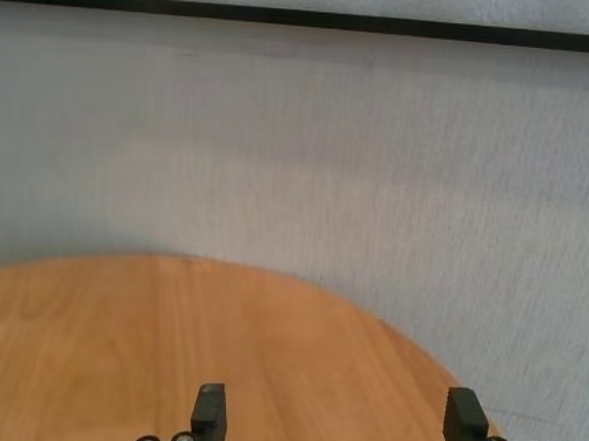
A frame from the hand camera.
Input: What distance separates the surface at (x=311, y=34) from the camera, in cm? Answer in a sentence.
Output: The surface at (x=311, y=34) has a depth from the camera of 45 centimetres.
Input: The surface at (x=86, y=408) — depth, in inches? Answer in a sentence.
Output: The depth of the surface at (x=86, y=408) is 15 inches.
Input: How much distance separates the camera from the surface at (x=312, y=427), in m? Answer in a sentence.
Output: The surface at (x=312, y=427) is at a depth of 0.36 metres.
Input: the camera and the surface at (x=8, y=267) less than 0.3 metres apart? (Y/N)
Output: N.
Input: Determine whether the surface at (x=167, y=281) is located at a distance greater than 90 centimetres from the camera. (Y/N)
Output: N.
